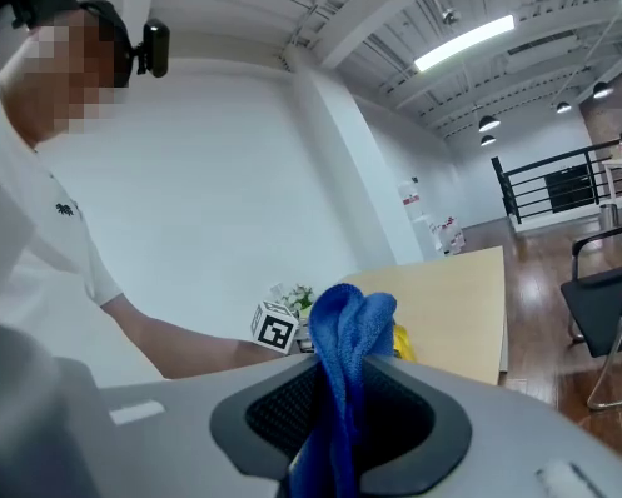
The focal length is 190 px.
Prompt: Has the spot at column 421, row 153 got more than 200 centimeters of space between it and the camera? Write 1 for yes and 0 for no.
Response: 1

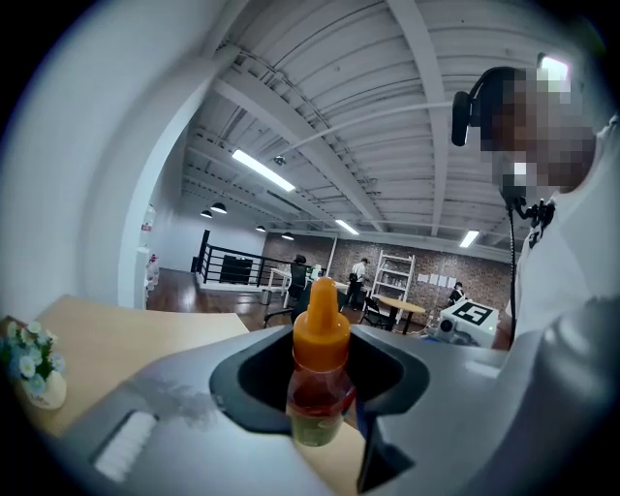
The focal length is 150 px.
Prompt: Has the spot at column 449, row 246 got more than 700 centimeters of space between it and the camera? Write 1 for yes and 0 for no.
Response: 0

